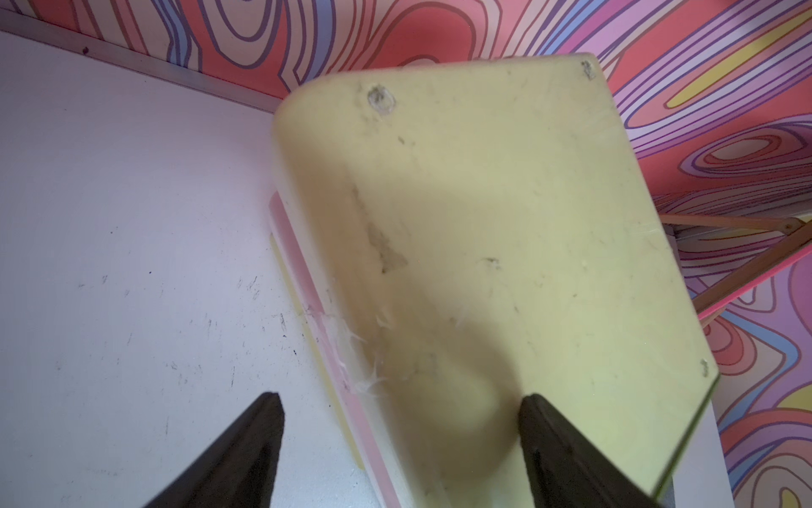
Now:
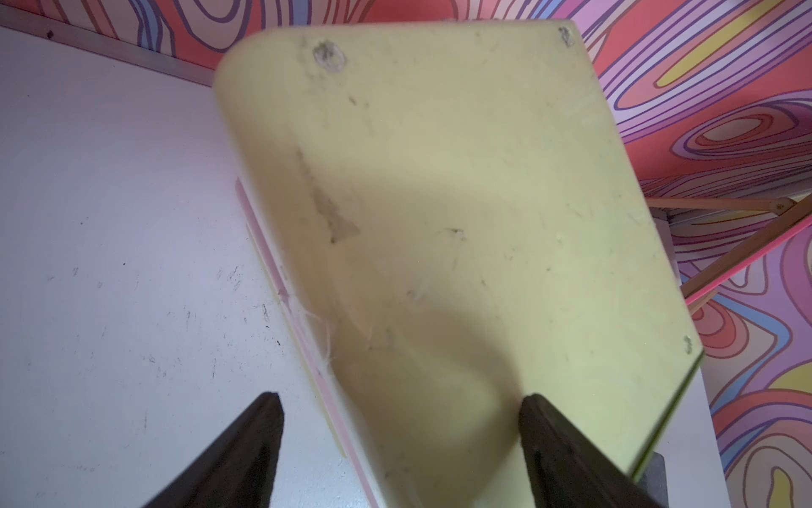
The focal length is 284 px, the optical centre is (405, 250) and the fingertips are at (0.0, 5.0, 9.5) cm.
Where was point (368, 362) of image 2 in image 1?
[414, 385]
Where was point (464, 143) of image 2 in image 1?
[498, 176]
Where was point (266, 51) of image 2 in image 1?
[327, 97]
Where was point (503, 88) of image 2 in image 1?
[532, 122]
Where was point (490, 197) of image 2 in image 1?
[523, 227]
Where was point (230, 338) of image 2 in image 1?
[248, 346]
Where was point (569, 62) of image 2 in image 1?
[591, 94]
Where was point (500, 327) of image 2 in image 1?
[532, 352]
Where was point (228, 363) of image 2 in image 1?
[246, 371]
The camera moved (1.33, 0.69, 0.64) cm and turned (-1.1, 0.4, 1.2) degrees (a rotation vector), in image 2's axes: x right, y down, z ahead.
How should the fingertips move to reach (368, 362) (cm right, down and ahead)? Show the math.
Match in image 1: (414, 385)
Lens distortion: small
With the camera's turn undone = (414, 385) rotated by (1.1, -0.4, -1.2) degrees = (415, 378)
Parallax in x = 415 - 368 = 47 px
Pixels from centre = 415 - 405 = 10 px
Depth = (focal length × move right - pixels from centre × move ahead) / parallax = (284 × 1.33 - 10 × 0.64) / 47 = (377.72 - 6.4) / 47 = 371.32 / 47 = 7.9 cm
Right of the camera ≈ -1.0 cm
Down from the camera ≈ 2.9 cm
From the fingertips = (right, down, depth) - fingertips = (-1.0, 2.9, 7.9) - (0.0, 5.0, 9.5) = (-1.0, -2.1, -1.6) cm
Would closing now pinch that exact spot? no
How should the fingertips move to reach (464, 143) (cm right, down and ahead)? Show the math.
Match in image 1: (498, 176)
Lens distortion: small
With the camera's turn undone = (498, 176) rotated by (1.1, -0.4, -1.2) degrees = (495, 168)
Parallax in x = 495 - 464 = 31 px
Pixels from centre = 495 - 405 = 90 px
Depth = (focal length × move right - pixels from centre × move ahead) / parallax = (284 × 1.33 - 90 × 0.64) / 31 = (377.72 - 57.6) / 31 = 320.12 / 31 = 10.3 cm
Right of the camera ≈ 2.1 cm
Down from the camera ≈ -3.6 cm
From the fingertips = (right, down, depth) - fingertips = (2.1, -3.6, 10.3) - (0.0, 5.0, 9.5) = (2.1, -8.6, 0.8) cm
Would closing now pinch that exact spot? no
